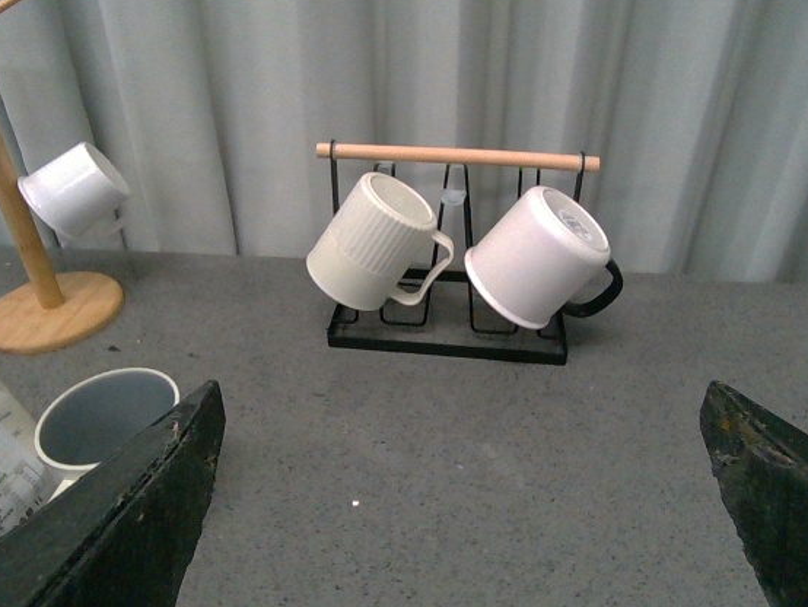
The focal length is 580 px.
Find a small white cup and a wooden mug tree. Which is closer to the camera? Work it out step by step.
Small white cup: pixel (76, 191), depth ≈ 52.3 cm
Wooden mug tree: pixel (57, 310), depth ≈ 59.1 cm
Compare the depths: 52.3 < 59.1
Closer to the camera: small white cup
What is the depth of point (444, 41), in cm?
56.6
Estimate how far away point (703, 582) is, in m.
0.357
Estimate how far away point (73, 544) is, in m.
0.063
